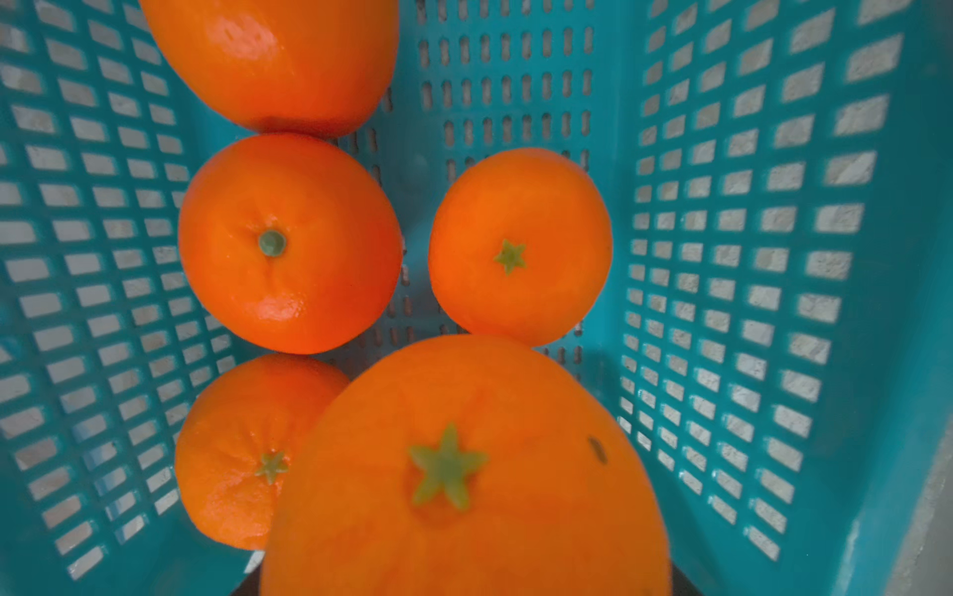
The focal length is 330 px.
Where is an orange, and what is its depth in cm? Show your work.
Position in the image: (289, 232)
Edge pixels: (205, 306), (373, 180)
Size in the image = sqrt((373 - 205)^2 + (306 - 180)^2) = 210 px
True size: about 7.1 cm
Distance from the camera = focal length * true size / size in the image = 330 * 7.1 / 210 = 11.2 cm
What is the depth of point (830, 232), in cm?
8.5
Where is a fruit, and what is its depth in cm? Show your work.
Position in the image: (521, 239)
Edge pixels: (434, 225), (610, 263)
Size in the image = sqrt((610 - 434)^2 + (263 - 225)^2) = 180 px
True size: about 6.7 cm
Distance from the camera = focal length * true size / size in the image = 330 * 6.7 / 180 = 12.3 cm
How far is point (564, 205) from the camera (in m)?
0.112
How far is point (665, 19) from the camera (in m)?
0.128
